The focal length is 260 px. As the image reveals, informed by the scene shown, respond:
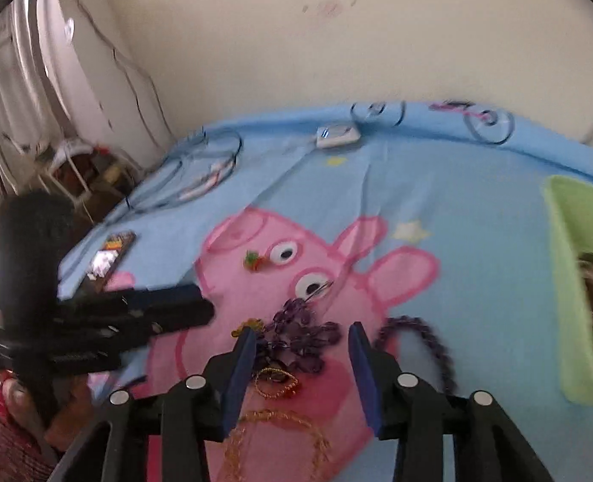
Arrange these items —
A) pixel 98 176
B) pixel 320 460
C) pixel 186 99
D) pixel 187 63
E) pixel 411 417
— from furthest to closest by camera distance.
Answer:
1. pixel 98 176
2. pixel 186 99
3. pixel 187 63
4. pixel 320 460
5. pixel 411 417

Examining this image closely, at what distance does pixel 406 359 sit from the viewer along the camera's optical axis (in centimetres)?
12.1

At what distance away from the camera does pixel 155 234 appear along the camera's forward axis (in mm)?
309

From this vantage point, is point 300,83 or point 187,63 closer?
point 300,83

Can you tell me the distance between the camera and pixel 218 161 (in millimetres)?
435

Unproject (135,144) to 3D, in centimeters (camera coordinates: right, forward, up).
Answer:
(-44.5, 59.8, 28.0)

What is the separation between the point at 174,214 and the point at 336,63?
32.6 centimetres

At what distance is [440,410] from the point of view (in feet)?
0.183

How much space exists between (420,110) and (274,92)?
262 mm

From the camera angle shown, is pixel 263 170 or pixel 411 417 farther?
pixel 263 170

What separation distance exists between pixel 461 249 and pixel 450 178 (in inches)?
3.95

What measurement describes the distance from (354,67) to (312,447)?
43.4cm

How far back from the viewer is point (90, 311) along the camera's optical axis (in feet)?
0.471

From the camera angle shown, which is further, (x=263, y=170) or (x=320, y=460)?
(x=263, y=170)

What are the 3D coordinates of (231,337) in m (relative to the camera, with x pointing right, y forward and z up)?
(-0.044, 0.165, -0.064)

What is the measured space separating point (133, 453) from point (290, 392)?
96 millimetres

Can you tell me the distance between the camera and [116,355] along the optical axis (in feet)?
0.307

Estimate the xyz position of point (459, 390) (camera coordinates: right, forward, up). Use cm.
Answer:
(8.3, 9.8, -7.3)

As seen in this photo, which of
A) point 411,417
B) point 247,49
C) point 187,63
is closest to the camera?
point 411,417

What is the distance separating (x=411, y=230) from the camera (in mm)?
190

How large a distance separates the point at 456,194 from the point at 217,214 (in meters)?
0.251

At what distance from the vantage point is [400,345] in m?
0.128

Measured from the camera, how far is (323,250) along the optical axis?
0.201m
